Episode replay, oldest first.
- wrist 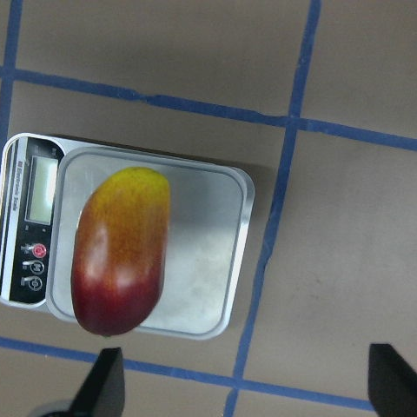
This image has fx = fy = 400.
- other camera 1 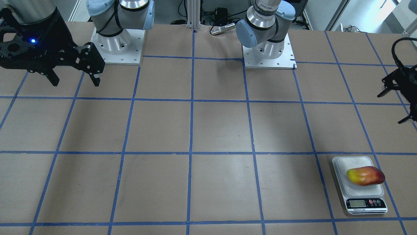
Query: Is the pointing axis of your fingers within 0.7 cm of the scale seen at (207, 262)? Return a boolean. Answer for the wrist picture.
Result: False
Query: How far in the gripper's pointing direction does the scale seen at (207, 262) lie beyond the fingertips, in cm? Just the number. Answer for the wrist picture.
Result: 18.6
